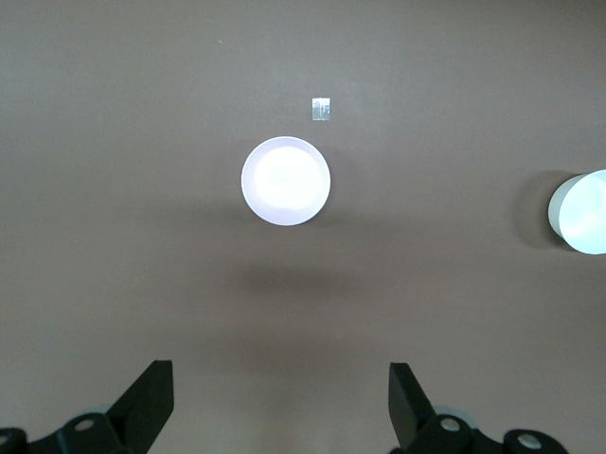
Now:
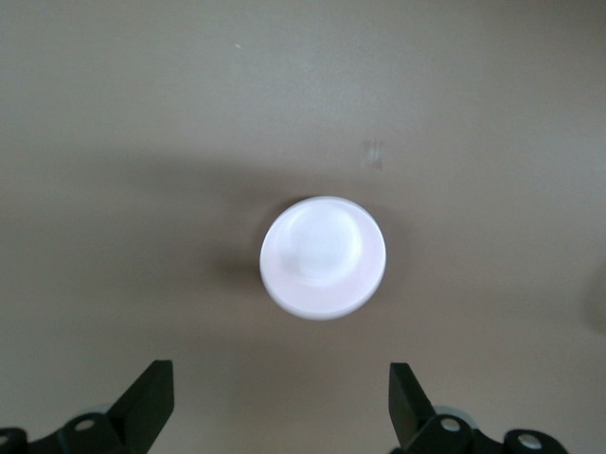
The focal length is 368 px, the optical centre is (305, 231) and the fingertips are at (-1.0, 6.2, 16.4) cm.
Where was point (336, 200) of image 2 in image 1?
[292, 140]
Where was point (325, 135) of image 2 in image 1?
[284, 96]
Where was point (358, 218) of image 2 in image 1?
[308, 151]
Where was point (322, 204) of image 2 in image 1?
[282, 144]
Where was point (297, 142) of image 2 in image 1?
[264, 103]
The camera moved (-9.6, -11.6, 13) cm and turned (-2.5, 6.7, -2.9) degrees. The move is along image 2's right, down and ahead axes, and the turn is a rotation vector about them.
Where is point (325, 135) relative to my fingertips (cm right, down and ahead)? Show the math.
Match in image 1: (284, 96)
Lens distortion: small
Without the rotation = (284, 96) rotated by (2.5, -6.7, 2.9) degrees = (247, 74)
Shift in x = 247 − 325 = -78 px
Pixels from centre = 247 − 305 = -58 px
Depth = (focal length × move right − pixels from centre × move ahead) ÷ shift = (368 × (-9.6) − (-58) × 13) ÷ (-78) = (-3532.8 − (-754)) ÷ (-78) = -2778.8 ÷ (-78) = 35.6 cm
Right of the camera = (x − centre x) × depth ÷ focal length = (325 − 305) × 35.6 ÷ 368 = 1.9 cm
Down from the camera = (y − centre y) × depth ÷ focal length = (135 − 231) × 35.6 ÷ 368 = -9.3 cm
From the fingertips = (right, down, depth) − fingertips = (1.9, -9.3, 35.6) − (-1.0, 6.2, 16.4) = (2.9, -15.5, 19.2) cm
Between the fingers? no
